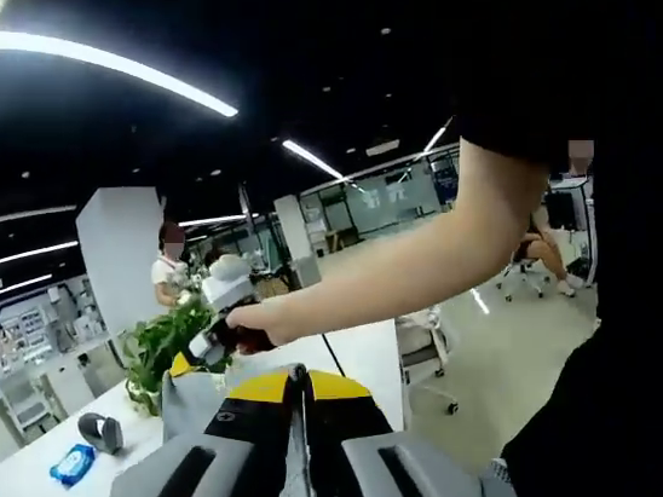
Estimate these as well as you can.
Query: Are the camera and point <154, 82> separated by more than 70 centimetres?
Result: yep
Query: Checking: how far is point <128, 383> from my camera right now? Report lengths in centimetres. Reply in plain English.
Result: Close to 49 centimetres.
Query: Let me know how far beyond point <473, 212> point <207, 155> sits along the viewing direction. Report lengths in centimetres. Reply in plain English.
Result: Around 320 centimetres, I think.
Query: Judge whether point <150, 364> lies more than 29 centimetres away from the camera.
Result: yep
